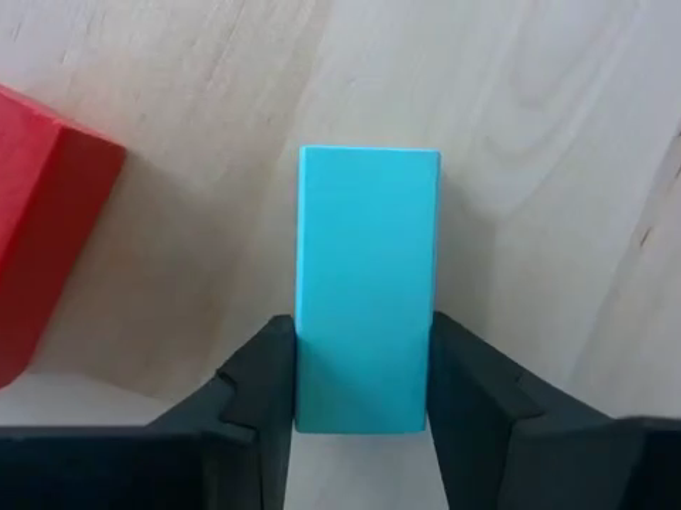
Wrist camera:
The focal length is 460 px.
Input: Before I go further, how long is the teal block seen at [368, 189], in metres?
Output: 0.057 metres
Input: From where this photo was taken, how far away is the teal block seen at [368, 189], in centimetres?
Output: 9.1 centimetres
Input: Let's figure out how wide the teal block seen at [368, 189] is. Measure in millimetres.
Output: 27 millimetres
